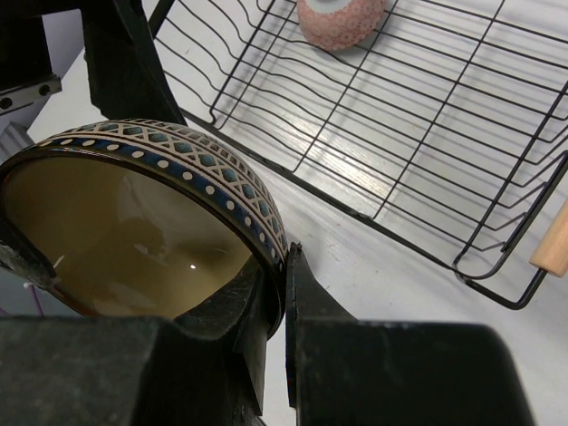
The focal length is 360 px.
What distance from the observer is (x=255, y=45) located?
0.521 meters

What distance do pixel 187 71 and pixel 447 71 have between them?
38.5cm

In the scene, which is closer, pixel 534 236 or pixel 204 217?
pixel 204 217

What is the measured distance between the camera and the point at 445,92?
0.415 m

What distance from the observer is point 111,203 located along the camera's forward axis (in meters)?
0.166

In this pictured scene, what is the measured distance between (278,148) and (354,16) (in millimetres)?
185

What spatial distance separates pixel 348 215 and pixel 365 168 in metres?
0.062

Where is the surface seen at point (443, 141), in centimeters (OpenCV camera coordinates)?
(18.6, -8.3, 40.9)

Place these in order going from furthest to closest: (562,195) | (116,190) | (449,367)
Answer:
(562,195)
(116,190)
(449,367)

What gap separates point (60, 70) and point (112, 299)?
2.366 ft

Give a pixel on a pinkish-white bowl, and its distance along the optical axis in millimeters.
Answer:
[340,17], 418 millimeters

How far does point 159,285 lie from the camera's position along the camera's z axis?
7.13 inches

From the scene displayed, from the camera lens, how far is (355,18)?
16.50 inches

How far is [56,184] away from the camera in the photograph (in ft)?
0.466

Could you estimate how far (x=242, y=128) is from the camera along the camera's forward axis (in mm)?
513

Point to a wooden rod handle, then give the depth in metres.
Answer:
(553, 239), 0.201 metres

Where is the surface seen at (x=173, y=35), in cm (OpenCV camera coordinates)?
(-18.4, -29.6, 59.2)

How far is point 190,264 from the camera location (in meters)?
0.183

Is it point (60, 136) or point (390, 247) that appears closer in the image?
point (60, 136)
